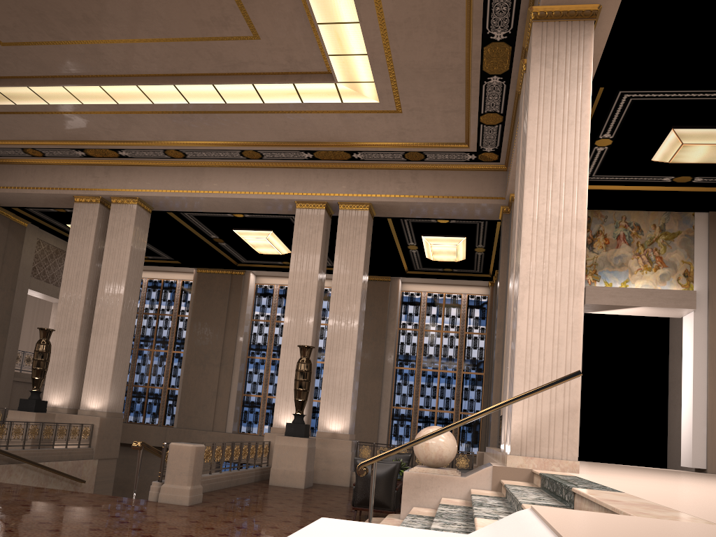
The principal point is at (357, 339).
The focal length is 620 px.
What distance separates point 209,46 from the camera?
10.5 m

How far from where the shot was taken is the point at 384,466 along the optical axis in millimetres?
8316

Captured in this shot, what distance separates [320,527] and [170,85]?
36.8ft

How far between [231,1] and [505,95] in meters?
4.82

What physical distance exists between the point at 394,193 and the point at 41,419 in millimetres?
9124

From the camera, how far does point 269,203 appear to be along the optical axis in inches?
581

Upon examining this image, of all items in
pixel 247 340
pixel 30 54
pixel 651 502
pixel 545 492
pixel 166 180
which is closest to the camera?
pixel 651 502

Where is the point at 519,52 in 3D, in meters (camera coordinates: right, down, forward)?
(2.51, -4.47, 9.59)

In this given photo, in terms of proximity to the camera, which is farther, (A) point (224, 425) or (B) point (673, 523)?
(A) point (224, 425)

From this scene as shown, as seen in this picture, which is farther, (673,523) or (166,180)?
(166,180)

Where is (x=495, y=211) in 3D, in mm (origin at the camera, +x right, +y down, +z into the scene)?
(3110, -2891, 13946)

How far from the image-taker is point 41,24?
1032 centimetres

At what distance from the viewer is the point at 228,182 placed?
1465 cm

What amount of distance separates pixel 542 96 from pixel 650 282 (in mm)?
7172

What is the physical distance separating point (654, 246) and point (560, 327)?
25.2 feet

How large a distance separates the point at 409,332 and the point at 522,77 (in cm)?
1292

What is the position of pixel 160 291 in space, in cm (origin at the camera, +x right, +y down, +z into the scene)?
(-731, -175, 2279)

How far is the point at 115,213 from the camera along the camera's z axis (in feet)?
50.0

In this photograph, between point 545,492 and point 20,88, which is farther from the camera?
point 20,88

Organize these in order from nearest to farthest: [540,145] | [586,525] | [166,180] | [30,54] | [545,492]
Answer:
[586,525], [545,492], [540,145], [30,54], [166,180]

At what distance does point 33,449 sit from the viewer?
1216 centimetres

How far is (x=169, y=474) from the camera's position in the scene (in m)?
8.41

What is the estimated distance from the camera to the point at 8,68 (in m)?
11.8
